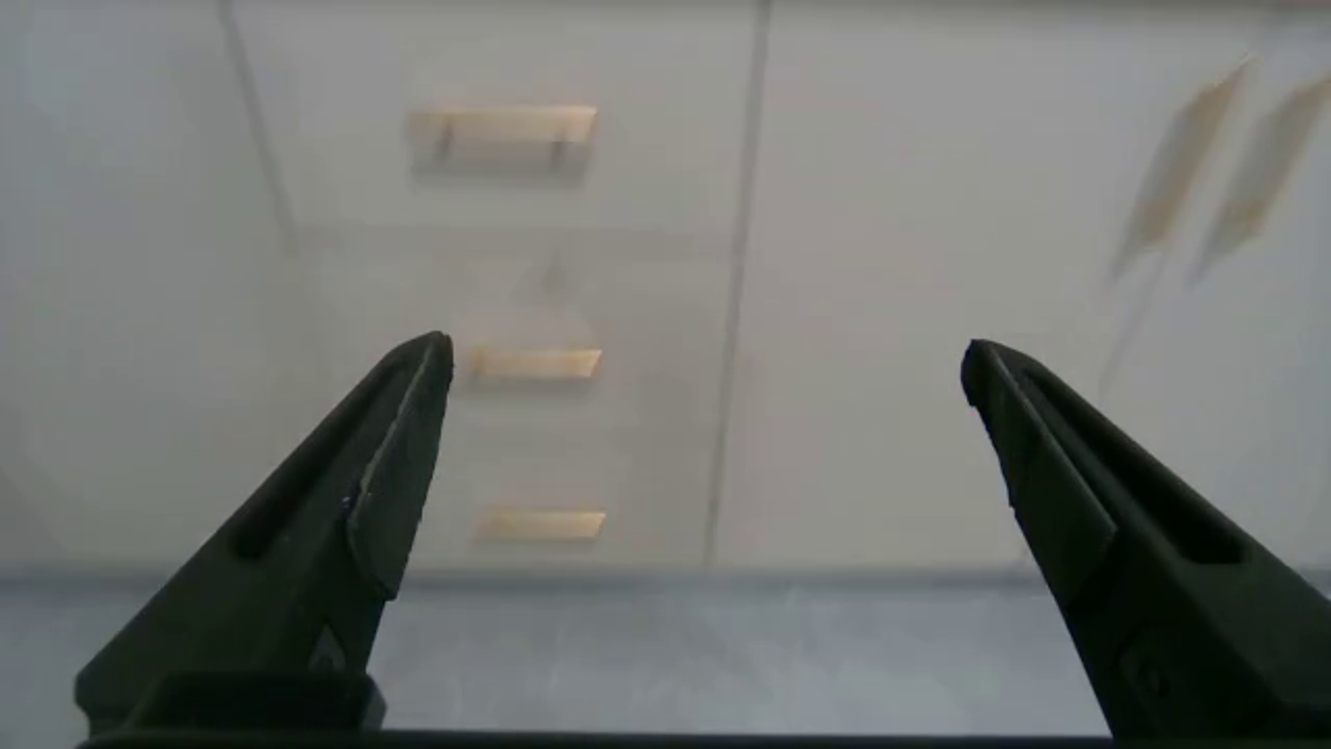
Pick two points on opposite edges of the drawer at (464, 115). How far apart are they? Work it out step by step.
Real size ≈ 38.5 cm
Edges: (263, 113), (742, 119)
Size in the image = √((742 − 263)² + (119 − 113)²) = 479 px
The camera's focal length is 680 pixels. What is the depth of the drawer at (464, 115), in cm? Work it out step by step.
Distance from the camera = focal length × real size ÷ size in the image = 680 × 38.5 ÷ 479 = 54.7 cm
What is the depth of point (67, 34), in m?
0.502
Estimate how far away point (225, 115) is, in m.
0.541
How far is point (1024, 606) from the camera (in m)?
0.930
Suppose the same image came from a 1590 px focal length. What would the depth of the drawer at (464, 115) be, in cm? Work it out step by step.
Distance from the camera = focal length × real size ÷ size in the image = 1590 × 38.5 ÷ 479 = 127.8 cm
